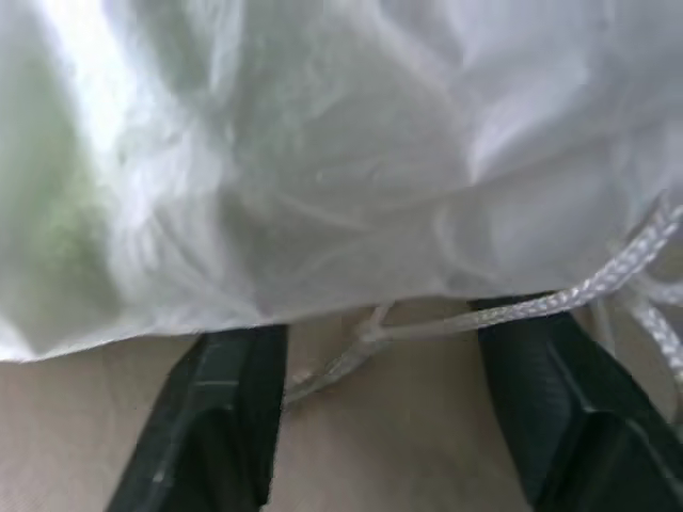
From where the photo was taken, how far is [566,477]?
6.3 cm

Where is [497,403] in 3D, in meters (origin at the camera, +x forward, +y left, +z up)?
(0.080, -0.030, -0.028)

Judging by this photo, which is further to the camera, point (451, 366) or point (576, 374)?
point (451, 366)

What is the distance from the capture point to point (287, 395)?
0.09 m

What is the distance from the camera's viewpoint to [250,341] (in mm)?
66

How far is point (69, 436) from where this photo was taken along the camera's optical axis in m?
0.09

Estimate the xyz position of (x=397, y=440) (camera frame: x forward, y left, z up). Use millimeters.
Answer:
(88, -12, -38)

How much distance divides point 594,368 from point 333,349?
0.05 m

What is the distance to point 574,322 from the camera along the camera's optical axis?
68mm

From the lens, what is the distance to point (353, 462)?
0.287 ft

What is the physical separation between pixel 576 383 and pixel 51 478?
0.10m

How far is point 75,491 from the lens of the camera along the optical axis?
0.276 feet

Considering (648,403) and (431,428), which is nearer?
(648,403)

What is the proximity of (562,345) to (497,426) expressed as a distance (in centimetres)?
2.9

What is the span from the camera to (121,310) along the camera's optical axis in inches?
2.80

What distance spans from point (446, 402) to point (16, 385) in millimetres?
87

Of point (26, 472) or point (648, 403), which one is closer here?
point (648, 403)
